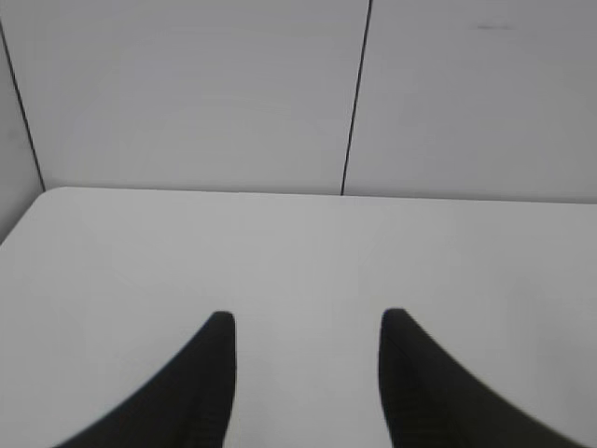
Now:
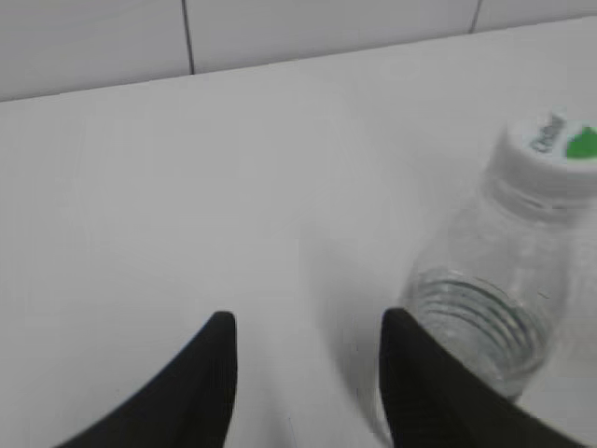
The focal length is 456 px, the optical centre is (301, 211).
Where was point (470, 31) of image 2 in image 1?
out of view
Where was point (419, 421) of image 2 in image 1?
on the gripper
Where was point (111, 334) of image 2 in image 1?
out of view
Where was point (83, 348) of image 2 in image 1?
out of view
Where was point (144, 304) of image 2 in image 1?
out of view
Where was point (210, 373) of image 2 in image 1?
on the gripper
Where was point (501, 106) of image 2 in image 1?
out of view
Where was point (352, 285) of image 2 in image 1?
out of view
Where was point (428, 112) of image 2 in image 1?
out of view
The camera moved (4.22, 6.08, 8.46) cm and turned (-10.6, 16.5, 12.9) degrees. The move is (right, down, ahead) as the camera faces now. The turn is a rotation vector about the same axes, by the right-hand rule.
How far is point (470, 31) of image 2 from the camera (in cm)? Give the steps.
In image 1: out of view, so can't triangulate
Depth by eye ≈ 65.2 cm
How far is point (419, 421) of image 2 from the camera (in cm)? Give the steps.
In image 1: it moves with the camera, so can't triangulate
Depth by eye ≈ 8.7 cm
